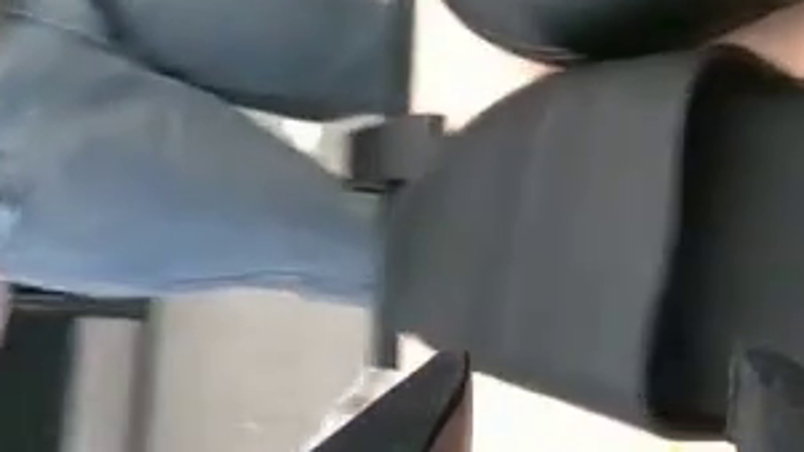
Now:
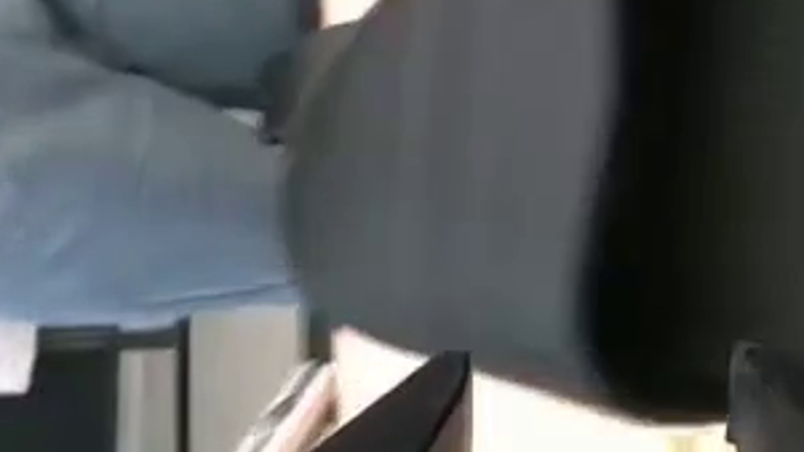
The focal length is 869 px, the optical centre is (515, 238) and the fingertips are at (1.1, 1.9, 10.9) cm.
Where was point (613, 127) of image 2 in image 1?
[673, 248]
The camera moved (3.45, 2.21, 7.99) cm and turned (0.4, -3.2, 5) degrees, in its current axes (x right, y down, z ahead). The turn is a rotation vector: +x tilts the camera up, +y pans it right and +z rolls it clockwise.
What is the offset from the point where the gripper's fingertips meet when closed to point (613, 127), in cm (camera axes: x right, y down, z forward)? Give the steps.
In image 1: (673, 248)
Lens distortion: small
With the camera's turn undone = (673, 248) rotated by (-0.4, 3.2, -5) degrees = (724, 238)
Shift in x = 724 - 613 = 111 px
Pixels from centre = 724 - 515 = 209 px
Depth = (focal length · move right - pixels from centre · move ahead) / shift = (869 · 3.45 - 209 · 7.99) / 111 = (2998.05 - 1669.91) / 111 = 1328.14 / 111 = 12.0 cm
Right of the camera = (x - centre x) · depth / focal length = (613 - 515) · 12.0 / 869 = 1.4 cm
Down from the camera = (y - centre y) · depth / focal length = (127 - 238) · 12.0 / 869 = -1.5 cm
From the fingertips = (right, down, depth) - fingertips = (1.4, -1.5, 12.0) - (1.1, 1.9, 10.9) = (0.3, -3.4, 1.1) cm
Between the fingers? no
